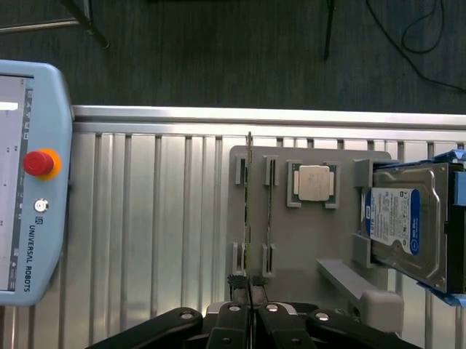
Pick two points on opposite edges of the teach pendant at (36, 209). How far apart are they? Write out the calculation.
Physical size: about 29.0 cm
Opposite edges: (36, 62), (36, 302)
Size in the image = 302 - 62 = 240 px
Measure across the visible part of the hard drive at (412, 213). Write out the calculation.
Physical size: about 10.3 cm
Opposite edges: (411, 163), (414, 278)
Size in the image = sqrt((414 - 411)^2 + (278 - 163)^2) = 115 px
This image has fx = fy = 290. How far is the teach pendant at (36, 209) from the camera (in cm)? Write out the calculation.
Depth = focal length * physical size / size in the image = 290 * 29.0 / 240 = 35.0 cm
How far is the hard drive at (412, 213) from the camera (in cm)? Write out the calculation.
Depth = focal length * physical size / size in the image = 290 * 10.3 / 115 = 26.0 cm
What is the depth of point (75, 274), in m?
0.37
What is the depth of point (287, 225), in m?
0.36
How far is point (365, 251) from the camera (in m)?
0.33
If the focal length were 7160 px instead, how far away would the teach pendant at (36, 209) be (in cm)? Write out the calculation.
Depth = focal length * physical size / size in the image = 7160 * 29.0 / 240 = 865.2 cm
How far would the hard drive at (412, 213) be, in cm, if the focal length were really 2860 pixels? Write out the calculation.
Depth = focal length * physical size / size in the image = 2860 * 10.3 / 115 = 256.2 cm
